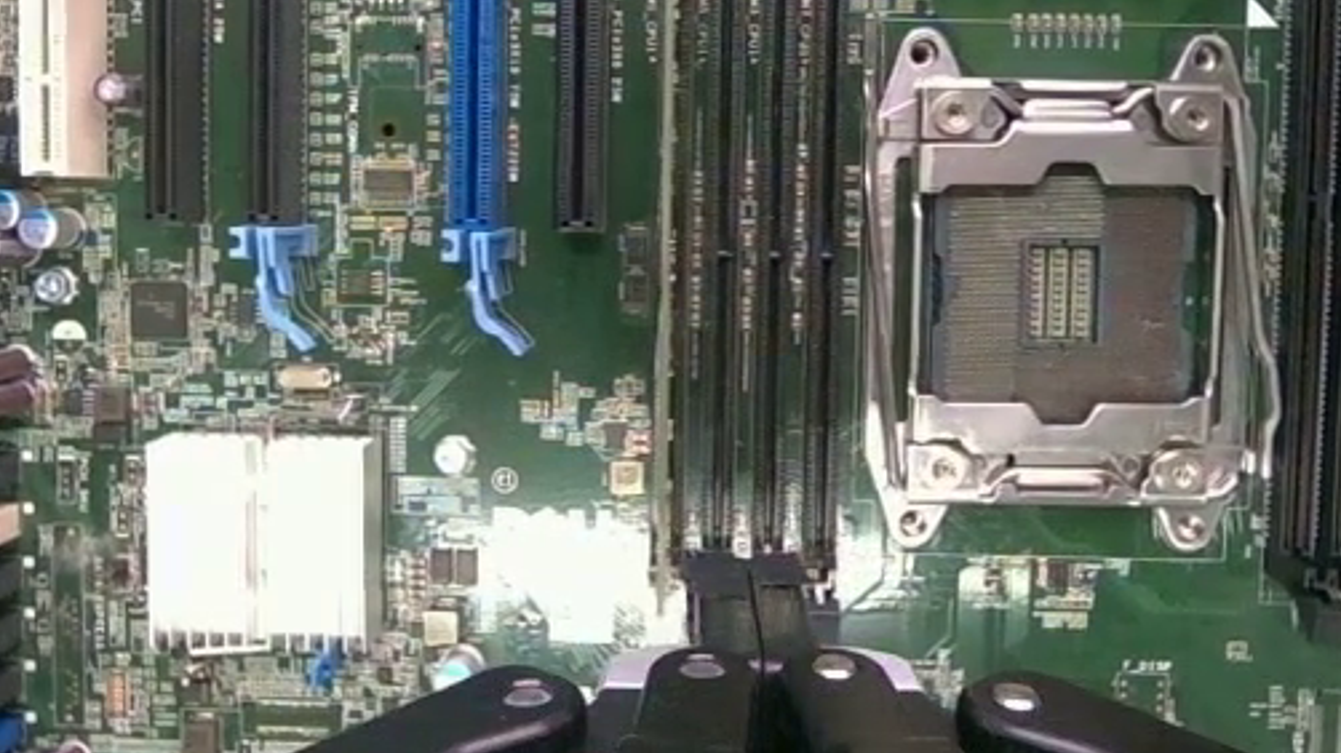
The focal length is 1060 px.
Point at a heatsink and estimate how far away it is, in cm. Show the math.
Location: (263, 527)
Edge pixels: (148, 543), (380, 543)
Apparent size = 380 - 148 = 232 px
Physical size ~ 4.5 cm
Depth = focal length * physical size / apparent size = 1060 * 4.5 / 232 = 20.6 cm
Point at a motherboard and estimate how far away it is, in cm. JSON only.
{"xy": [602, 94], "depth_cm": 20.8}
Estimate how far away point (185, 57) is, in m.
0.210
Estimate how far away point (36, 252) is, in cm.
21.2
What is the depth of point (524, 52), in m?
0.211
